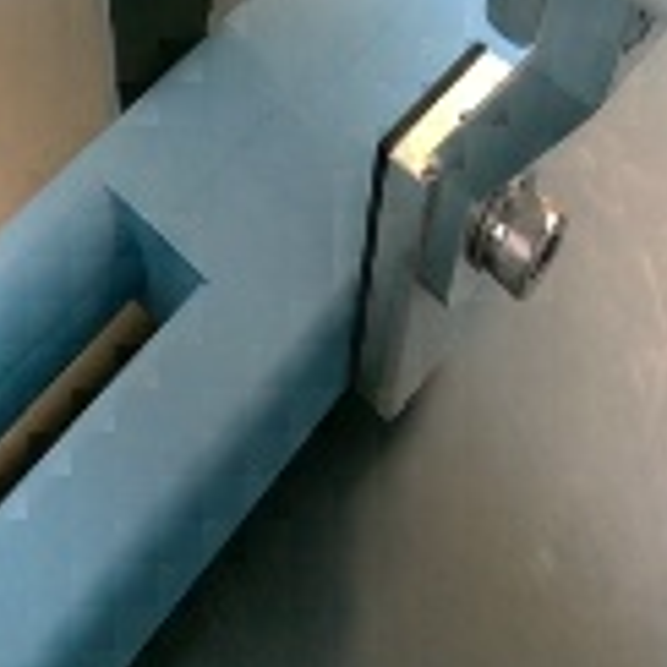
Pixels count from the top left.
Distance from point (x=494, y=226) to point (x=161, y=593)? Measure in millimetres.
Just about 61 millimeters.
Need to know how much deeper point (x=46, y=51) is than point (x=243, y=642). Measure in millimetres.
63 millimeters more distance.
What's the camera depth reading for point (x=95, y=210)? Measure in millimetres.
The depth is 143 millimeters.
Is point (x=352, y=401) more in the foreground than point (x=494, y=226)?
No
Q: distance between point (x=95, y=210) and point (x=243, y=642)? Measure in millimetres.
Looks like 60 millimeters.
